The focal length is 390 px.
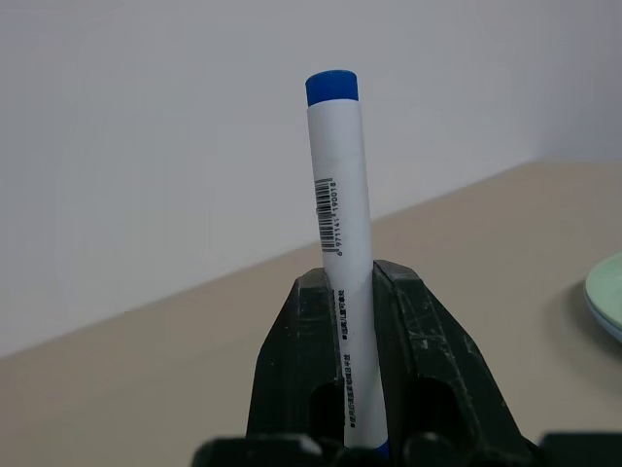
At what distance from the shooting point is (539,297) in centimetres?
37.0

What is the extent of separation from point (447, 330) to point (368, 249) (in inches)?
1.18

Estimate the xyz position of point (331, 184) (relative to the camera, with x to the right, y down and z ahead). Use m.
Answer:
(0.005, -0.012, 0.088)

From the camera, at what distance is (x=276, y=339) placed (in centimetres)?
6.9

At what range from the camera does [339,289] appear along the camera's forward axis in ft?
0.297

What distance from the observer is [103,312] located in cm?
55.8

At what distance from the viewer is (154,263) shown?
564 millimetres

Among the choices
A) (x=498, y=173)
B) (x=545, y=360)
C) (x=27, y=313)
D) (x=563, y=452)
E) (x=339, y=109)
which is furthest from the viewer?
(x=498, y=173)

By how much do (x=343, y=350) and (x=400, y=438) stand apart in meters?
0.028

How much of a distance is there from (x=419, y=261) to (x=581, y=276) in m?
0.177

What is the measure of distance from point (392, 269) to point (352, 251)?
10mm

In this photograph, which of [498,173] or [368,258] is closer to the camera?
[368,258]

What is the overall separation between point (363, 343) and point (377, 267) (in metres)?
0.019

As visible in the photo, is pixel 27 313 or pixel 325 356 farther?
pixel 27 313

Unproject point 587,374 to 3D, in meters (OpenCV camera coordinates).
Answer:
(0.199, 0.101, 0.273)

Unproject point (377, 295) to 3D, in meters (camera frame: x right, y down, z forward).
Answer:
(0.015, 0.014, 0.086)

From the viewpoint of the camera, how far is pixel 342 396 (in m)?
0.062

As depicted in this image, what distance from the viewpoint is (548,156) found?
830 millimetres

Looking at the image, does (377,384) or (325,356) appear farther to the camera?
(377,384)

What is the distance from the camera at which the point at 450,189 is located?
2.482 feet

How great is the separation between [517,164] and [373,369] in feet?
2.786

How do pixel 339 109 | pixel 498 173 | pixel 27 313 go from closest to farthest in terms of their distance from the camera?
pixel 339 109 → pixel 27 313 → pixel 498 173

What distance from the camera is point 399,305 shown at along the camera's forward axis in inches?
2.85
